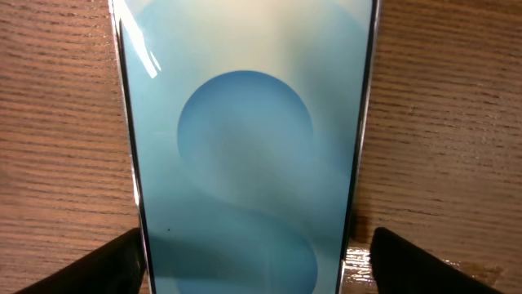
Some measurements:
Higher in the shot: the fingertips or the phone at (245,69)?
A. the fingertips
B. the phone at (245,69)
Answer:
B
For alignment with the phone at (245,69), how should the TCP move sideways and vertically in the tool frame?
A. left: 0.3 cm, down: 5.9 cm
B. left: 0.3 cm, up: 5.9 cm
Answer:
B
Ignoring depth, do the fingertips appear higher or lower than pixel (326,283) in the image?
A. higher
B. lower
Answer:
A
